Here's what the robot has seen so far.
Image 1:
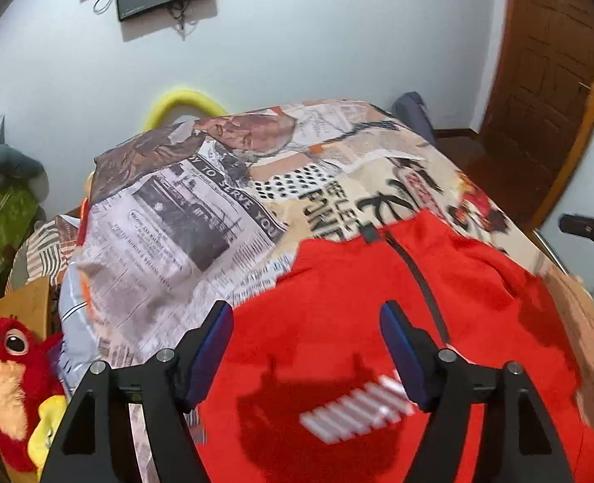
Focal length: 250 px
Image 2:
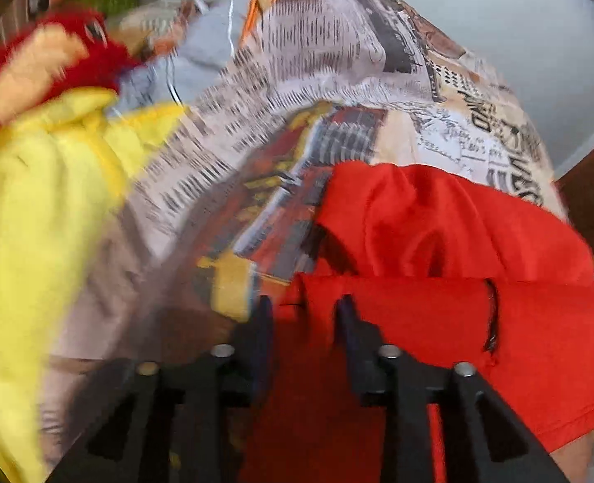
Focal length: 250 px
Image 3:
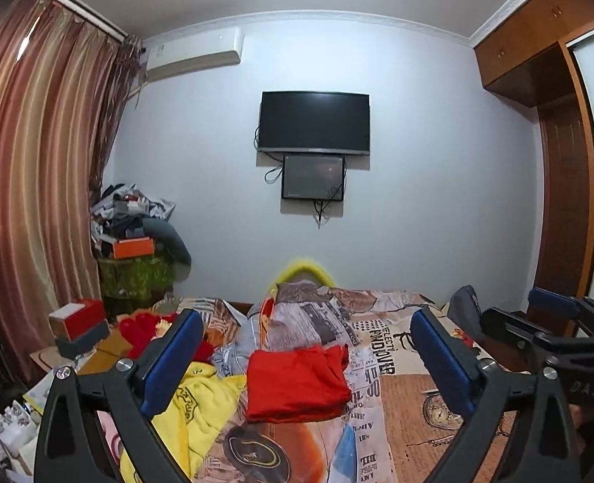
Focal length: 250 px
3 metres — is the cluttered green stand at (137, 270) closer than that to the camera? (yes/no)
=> Yes
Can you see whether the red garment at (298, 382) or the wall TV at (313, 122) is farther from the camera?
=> The wall TV
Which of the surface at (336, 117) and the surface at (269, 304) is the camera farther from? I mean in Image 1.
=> The surface at (336, 117)
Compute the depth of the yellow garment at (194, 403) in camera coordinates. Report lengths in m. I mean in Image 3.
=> 0.413 metres
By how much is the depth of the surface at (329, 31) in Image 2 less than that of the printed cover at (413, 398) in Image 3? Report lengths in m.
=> 0.208 metres
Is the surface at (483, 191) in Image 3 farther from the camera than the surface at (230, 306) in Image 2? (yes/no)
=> Yes
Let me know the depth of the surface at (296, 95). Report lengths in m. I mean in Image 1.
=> 1.103 metres
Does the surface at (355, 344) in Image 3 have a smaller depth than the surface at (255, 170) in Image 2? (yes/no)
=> No
